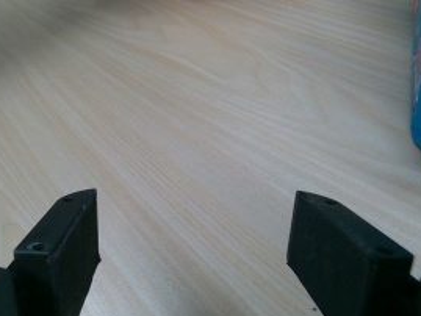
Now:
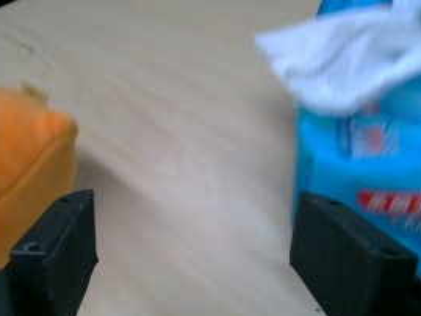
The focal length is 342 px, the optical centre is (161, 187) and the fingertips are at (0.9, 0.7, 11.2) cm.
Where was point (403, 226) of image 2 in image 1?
out of view
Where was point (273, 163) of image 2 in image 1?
[382, 66]
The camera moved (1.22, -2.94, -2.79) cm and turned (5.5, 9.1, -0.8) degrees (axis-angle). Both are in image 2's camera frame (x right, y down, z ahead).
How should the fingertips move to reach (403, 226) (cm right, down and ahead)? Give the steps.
Same point in image 1: out of view, so can't triangulate
Estimated depth ≈ 14.4 cm
Right of the camera = (x - centre x) * depth / focal length = (403 - 161) * 14.4 / 342 = 10.2 cm
Down from the camera = (y - centre y) * depth / focal length = (226 - 187) * 14.4 / 342 = 1.6 cm
From the fingertips = (right, down, depth) - fingertips = (10.2, 1.6, 14.4) - (0.9, 0.7, 11.2) = (9.3, 0.9, 3.2) cm
Between the fingers? no
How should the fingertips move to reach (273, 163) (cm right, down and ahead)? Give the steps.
Same point in image 1: (382, 66)
Lens distortion: small
With the camera's turn undone = (382, 66) rotated by (-5.5, -9.1, 0.8) degrees = (308, 112)
Shift in y = 112 - 163 = -51 px
Pixels from centre = 112 - 187 = -75 px
Depth = (focal length * move down - pixels from centre * move ahead) / shift = (342 * (-2.94) - (-75) * (-2.79)) / (-51) = (-1005.48 - 209.25) / (-51) = -1214.73 / (-51) = 23.8 cm
Right of the camera = (x - centre x) * depth / focal length = (273 - 161) * 23.8 / 342 = 7.8 cm
Down from the camera = (y - centre y) * depth / focal length = (163 - 187) * 23.8 / 342 = -1.7 cm
From the fingertips = (right, down, depth) - fingertips = (7.8, -1.7, 23.8) - (0.9, 0.7, 11.2) = (6.9, -2.4, 12.6) cm
Between the fingers? no
